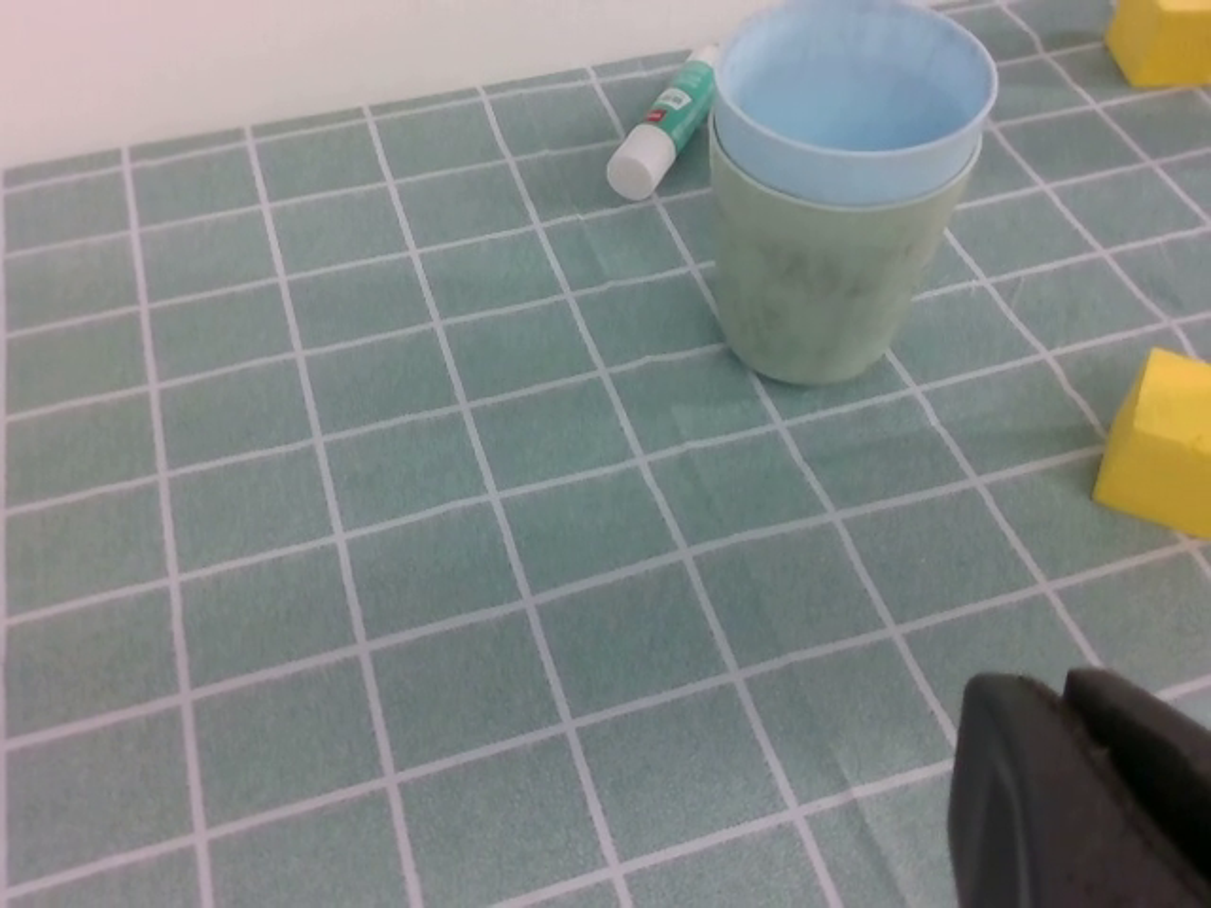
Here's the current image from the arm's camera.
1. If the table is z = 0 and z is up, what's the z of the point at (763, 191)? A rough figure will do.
The point at (763, 191) is 9 cm above the table.
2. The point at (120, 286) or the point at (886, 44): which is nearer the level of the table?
Of the point at (120, 286) and the point at (886, 44), the point at (120, 286) is lower.
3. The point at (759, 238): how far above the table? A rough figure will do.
Measured up from the table, the point at (759, 238) is at 7 cm.
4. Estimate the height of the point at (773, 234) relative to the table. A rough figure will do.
Measured up from the table, the point at (773, 234) is at 7 cm.
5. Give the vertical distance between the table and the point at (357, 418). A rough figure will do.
The point at (357, 418) is 0 cm above the table.
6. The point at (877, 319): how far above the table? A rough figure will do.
Measured up from the table, the point at (877, 319) is at 3 cm.
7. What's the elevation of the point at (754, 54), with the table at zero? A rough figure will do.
Measured up from the table, the point at (754, 54) is at 10 cm.
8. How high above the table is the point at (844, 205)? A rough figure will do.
The point at (844, 205) is 9 cm above the table.
